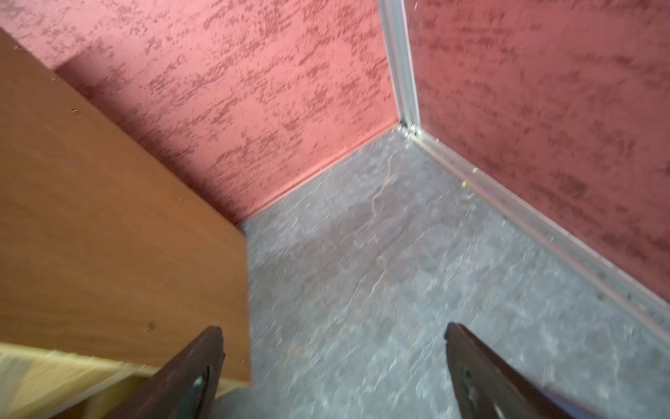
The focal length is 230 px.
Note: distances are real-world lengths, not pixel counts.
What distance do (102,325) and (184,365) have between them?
20.6cm

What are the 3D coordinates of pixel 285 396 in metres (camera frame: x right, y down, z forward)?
(-0.060, 0.235, 0.309)

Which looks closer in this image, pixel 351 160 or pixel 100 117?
pixel 100 117

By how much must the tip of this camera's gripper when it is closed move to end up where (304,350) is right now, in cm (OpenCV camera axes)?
(-3.8, 14.2, 23.8)

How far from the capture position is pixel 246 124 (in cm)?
46.0

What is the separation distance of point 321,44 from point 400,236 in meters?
0.347

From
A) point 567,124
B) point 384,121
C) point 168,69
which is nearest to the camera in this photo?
point 567,124

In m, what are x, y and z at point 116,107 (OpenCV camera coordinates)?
(-0.342, -0.145, 0.373)

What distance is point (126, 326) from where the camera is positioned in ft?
0.717

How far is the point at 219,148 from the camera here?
0.469 metres

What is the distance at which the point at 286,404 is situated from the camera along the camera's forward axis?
11.95 inches

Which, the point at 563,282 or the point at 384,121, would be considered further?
the point at 384,121

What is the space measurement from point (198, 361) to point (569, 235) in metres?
0.454

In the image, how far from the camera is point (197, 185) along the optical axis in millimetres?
497

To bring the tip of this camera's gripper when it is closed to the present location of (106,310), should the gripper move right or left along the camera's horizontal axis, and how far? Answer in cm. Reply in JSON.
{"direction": "left", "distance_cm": 20.2}

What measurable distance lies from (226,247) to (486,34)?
1.633ft

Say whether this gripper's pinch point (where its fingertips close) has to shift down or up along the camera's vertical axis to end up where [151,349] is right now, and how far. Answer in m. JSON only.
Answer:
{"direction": "down", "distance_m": 0.081}

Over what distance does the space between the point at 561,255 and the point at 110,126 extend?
592 millimetres

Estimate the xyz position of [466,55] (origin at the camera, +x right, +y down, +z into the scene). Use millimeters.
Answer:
(197, -203, 341)

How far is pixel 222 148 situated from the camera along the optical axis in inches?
18.51

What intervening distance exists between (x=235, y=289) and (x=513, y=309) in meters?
0.397

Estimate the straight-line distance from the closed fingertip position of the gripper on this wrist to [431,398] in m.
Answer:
0.239

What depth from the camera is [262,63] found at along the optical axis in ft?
1.348

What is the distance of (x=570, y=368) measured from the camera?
0.746 feet

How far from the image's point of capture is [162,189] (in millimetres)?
351

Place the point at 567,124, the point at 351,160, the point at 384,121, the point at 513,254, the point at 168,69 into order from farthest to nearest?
the point at 384,121
the point at 351,160
the point at 168,69
the point at 513,254
the point at 567,124

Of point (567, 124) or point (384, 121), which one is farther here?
point (384, 121)
